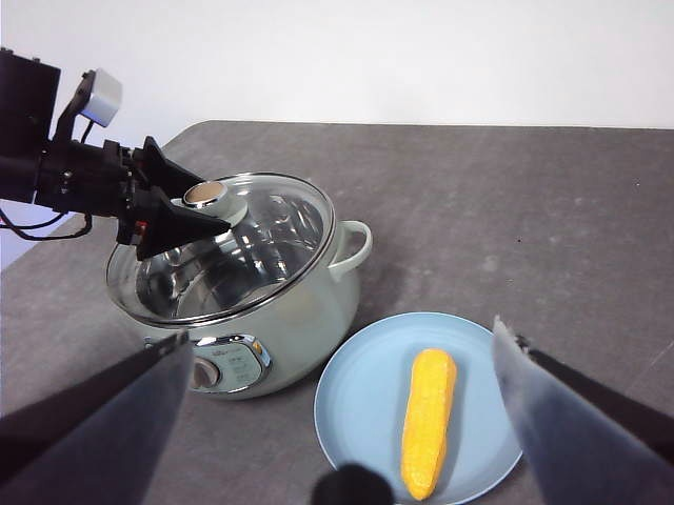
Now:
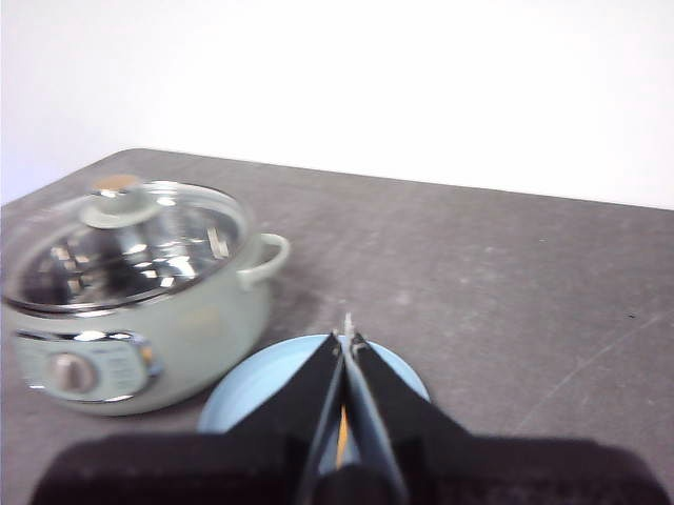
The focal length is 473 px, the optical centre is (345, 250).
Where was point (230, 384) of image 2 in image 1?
[332, 366]
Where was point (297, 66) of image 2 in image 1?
[354, 19]
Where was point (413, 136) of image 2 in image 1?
[485, 78]
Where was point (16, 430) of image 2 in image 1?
hidden
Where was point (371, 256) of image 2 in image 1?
[451, 219]
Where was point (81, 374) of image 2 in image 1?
[206, 372]
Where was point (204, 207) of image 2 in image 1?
[285, 195]
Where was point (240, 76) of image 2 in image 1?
[297, 36]
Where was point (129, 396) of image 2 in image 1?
[249, 385]
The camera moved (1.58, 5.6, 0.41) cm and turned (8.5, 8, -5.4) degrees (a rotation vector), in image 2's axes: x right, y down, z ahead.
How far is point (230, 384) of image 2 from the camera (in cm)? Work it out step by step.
In image 1: (332, 366)
Lens distortion: small
Without the rotation = (332, 366) rotated by (-8.5, -8, 5.4) degrees = (248, 441)
Shift in y = 441 - 384 = 57 px
Pixels from centre = 441 - 250 = 191 px
Depth = (focal length * move down - pixels from centre * move ahead) / shift = (473 * 5.6 - 191 * 0.41) / 57 = (2648.8 - 78.31) / 57 = 2570.49 / 57 = 45.1 cm
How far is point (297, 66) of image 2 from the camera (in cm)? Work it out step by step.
In image 1: (354, 19)
Lens distortion: small
Without the rotation = (354, 19) rotated by (-8.5, -8, 5.4) degrees = (306, 99)
Shift in y = 99 - 66 = 33 px
Pixels from centre = 99 - 250 = -151 px
Depth = (focal length * move down - pixels from centre * move ahead) / shift = (473 * 5.6 - (-151) * 0.41) / 33 = (2648.8 - (-61.91)) / 33 = 2710.71 / 33 = 82.1 cm
